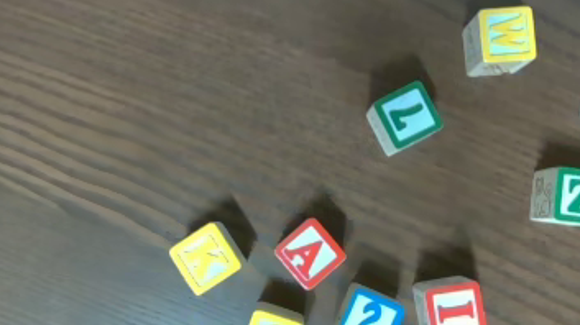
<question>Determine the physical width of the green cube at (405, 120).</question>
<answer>35 mm</answer>
